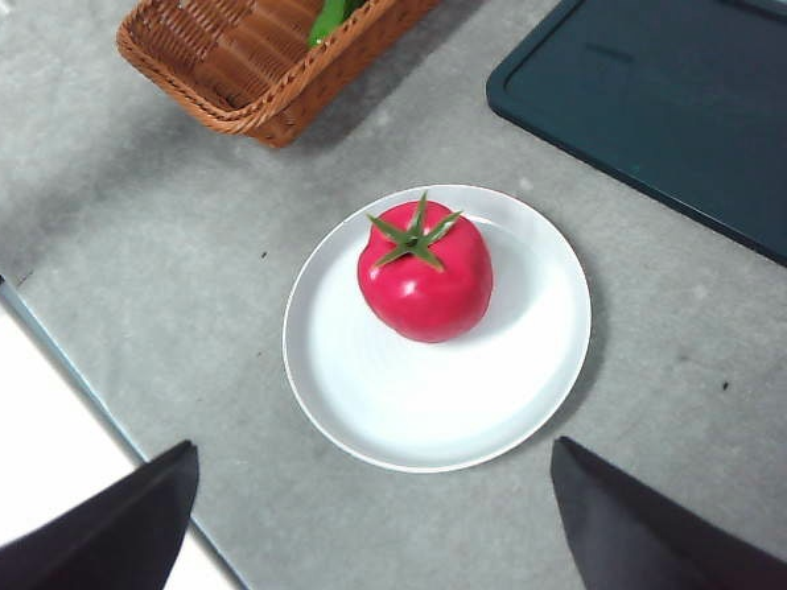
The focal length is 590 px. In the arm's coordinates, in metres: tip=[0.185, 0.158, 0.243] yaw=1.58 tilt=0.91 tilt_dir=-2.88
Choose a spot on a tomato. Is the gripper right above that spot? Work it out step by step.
Tomato: at (427, 271)
Going straight down, the gripper lands at: (502, 567)
Error right in the picture ≈ -0.019 m
Error up in the picture ≈ 0.137 m
Picture right, in the arm's axes = (cos(yaw), sin(yaw)) = (cos(1.58), sin(1.58)) = (-0.009, 1.000)
Picture up, in the arm's axes = (-sin(yaw), cos(yaw)) = (-1.000, -0.009)
Move = error right × picture right + error up × picture up = -0.019 × (-0.009, 1.000) + 0.137 × (-1.000, -0.009) = (-0.137, -0.020) m
Target = tip + move = (0.185, 0.158) + (-0.137, -0.020) = (0.048, 0.138) m
Length of the move = √((-0.137)² + (-0.020)²) = 0.138 m
Lined up (within 0.02 m)? 0.138 ≥ 0.02, so no
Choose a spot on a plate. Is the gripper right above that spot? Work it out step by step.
Plate: at (378, 397)
Going straight down, the gripper lands at: (502, 567)
Error right in the picture ≈ -0.064 m
Error up in the picture ≈ 0.095 m
Picture right, in the arm's axes = (cos(yaw), sin(yaw)) = (cos(1.58), sin(1.58)) = (-0.009, 1.000)
Picture up, in the arm's axes = (-sin(yaw), cos(yaw)) = (-1.000, -0.009)
Move = error right × picture right + error up × picture up = -0.064 × (-0.009, 1.000) + 0.095 × (-1.000, -0.009) = (-0.094, -0.065) m
Target = tip + move = (0.185, 0.158) + (-0.094, -0.065) = (0.091, 0.093) m
Length of the move = √((-0.094)² + (-0.065)²) = 0.114 m
Lined up (within 0.02 m)? 0.114 ≥ 0.02, so no
